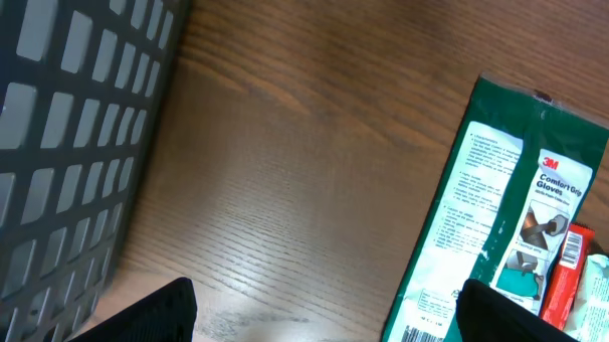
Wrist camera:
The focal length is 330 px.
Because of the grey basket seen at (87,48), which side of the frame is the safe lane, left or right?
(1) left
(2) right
2
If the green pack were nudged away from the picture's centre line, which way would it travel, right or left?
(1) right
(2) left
1
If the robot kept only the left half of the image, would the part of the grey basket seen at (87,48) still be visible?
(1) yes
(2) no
1
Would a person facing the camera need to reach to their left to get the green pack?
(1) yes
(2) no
1
